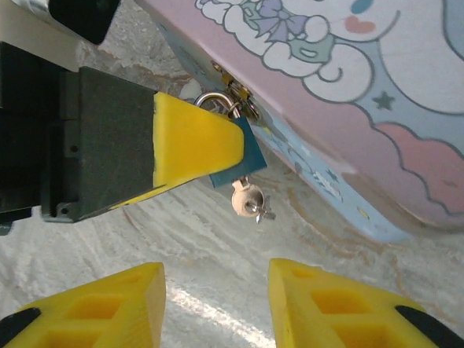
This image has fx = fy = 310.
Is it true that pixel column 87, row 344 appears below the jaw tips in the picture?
Yes.

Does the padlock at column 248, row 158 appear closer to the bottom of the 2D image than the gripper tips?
No.

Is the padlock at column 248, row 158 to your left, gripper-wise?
No.

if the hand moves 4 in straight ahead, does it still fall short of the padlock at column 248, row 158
No.

